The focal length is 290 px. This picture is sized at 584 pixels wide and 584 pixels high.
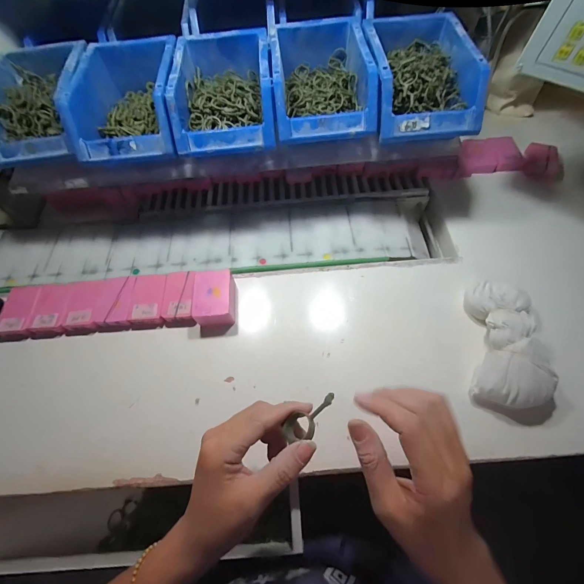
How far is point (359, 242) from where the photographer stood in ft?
1.460

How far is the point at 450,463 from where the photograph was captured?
19.9 cm

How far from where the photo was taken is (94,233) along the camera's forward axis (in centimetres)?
48.2

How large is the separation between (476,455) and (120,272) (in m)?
0.524

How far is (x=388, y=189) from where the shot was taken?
1.654ft

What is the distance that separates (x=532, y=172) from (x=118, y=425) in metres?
0.725

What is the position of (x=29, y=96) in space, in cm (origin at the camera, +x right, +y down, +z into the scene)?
(-34.1, -25.4, 38.0)

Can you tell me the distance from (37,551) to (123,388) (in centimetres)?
28.2

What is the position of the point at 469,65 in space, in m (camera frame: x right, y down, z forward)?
(0.214, -0.273, 0.353)

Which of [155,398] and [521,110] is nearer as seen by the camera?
[155,398]

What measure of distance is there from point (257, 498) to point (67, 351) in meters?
0.343

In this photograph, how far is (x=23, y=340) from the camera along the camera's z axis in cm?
40.7

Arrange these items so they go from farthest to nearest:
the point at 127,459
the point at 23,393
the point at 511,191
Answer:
1. the point at 511,191
2. the point at 23,393
3. the point at 127,459

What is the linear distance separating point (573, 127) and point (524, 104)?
11.5 cm

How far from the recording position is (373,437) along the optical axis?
0.218 meters

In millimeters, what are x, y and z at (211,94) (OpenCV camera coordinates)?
(-104, -256, 380)

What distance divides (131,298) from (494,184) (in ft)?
1.984

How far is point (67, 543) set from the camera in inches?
16.56

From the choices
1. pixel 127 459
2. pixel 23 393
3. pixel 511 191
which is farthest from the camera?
pixel 511 191

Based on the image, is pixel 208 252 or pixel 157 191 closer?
pixel 208 252

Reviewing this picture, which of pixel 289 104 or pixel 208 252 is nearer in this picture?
pixel 289 104

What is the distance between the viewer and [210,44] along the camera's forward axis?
0.405 m

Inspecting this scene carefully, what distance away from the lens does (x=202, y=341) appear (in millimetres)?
394
